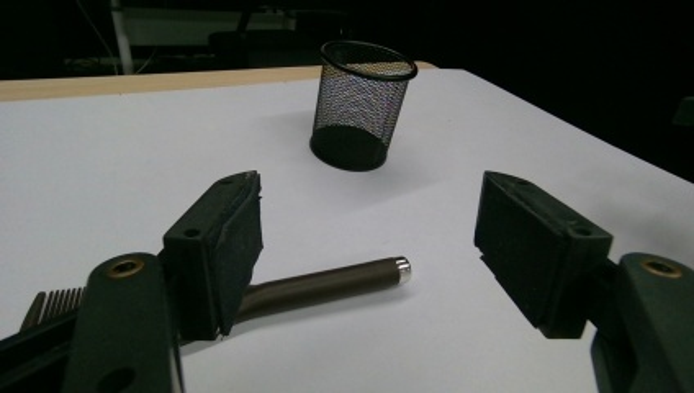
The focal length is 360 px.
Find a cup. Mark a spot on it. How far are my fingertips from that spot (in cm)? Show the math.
Where the fingertips would meet: pixel (379, 216), depth ≈ 11.2 cm
Cup: pixel (365, 97), depth ≈ 30.6 cm
Forward = object depth - fingertip depth = 30.6 - 11.2 = 19.4 cm
Right of the fingertips ≈ 0.7 cm
Down from the fingertips ≈ -9.1 cm
Total distance = sqrt(forward^2 + right^2 + down^2) = sqrt(19.4^2 + 0.7^2 + (-9.1)^2) = 21.4 cm
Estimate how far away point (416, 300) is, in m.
0.244
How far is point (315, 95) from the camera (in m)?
0.472
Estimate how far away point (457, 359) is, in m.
0.215
